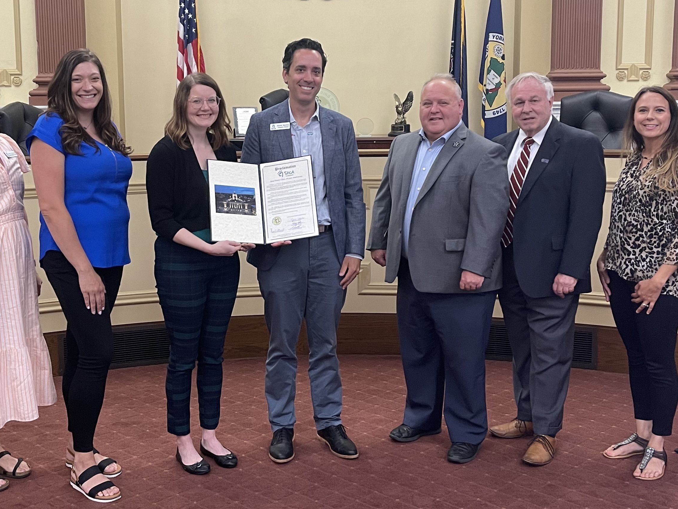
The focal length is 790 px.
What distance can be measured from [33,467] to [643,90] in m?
2.60

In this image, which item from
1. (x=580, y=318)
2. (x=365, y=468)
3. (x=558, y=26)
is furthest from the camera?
(x=558, y=26)

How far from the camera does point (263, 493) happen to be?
107 inches

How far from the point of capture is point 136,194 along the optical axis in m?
4.07

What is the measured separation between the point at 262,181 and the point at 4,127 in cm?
251

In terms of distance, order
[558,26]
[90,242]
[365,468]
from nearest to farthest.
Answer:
[90,242]
[365,468]
[558,26]

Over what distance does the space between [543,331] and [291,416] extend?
1.00 metres

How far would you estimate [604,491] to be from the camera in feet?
9.14

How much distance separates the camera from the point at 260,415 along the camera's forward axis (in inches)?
139

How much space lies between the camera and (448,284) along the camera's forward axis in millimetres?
2943

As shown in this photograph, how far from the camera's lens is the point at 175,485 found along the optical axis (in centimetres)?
279

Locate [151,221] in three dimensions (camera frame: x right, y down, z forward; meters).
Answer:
(-0.66, -0.12, 2.75)

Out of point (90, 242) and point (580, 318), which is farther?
point (580, 318)

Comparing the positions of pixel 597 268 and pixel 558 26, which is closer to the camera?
pixel 597 268

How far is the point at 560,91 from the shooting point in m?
5.93

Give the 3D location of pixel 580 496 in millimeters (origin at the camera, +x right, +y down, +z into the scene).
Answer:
(809, 809, 2748)

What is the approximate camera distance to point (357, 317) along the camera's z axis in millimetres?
4525

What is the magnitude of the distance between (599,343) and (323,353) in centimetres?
190

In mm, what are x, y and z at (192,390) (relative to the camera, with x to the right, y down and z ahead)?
(-707, 652, 3810)

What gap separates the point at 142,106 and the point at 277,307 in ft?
12.4

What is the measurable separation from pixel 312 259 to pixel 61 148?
986 millimetres

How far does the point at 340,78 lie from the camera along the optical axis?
20.4ft
